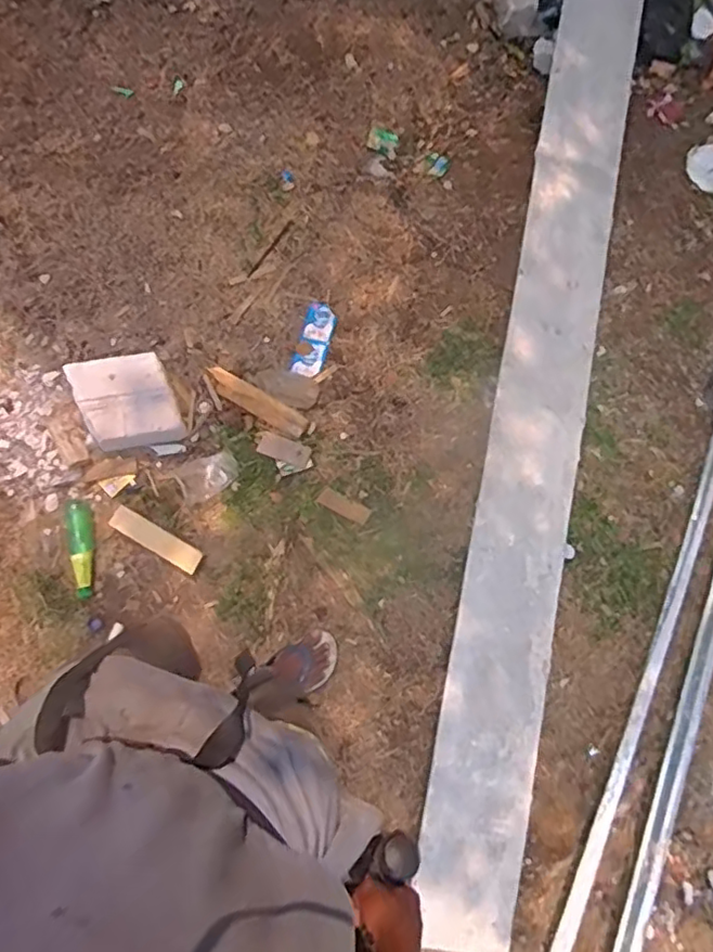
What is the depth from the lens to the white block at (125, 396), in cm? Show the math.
Opposite edges: (78, 409), (174, 393)
True span parallel to the image plane ~ 23.4 cm
Span in pixels = sqrt((174 - 78)**2 + (409 - 393)**2) = 97 px
Focal length ~ 630 px
Distance = focal length * true span / span in pixels = 630 * 23.4 / 97 = 152.0 cm
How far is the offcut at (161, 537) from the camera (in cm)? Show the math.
Opposite edges: (112, 514), (199, 566)
True span parallel to the image plane ~ 23.7 cm
Span in pixels = sqrt((199 - 112)**2 + (566 - 514)**2) = 101 px
Distance = focal length * true span / span in pixels = 630 * 23.7 / 101 = 147.8 cm
